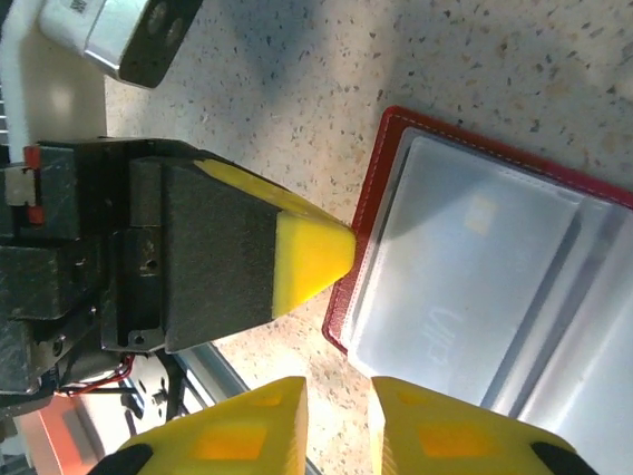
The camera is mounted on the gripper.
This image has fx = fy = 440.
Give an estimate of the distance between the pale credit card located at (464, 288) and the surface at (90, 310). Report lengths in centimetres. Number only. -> 11.7
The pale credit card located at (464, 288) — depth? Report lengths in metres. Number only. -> 0.137
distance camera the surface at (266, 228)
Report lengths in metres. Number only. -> 0.132
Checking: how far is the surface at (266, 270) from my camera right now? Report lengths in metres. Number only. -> 0.135
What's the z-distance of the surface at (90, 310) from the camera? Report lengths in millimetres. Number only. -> 138
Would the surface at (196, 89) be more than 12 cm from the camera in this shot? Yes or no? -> Yes
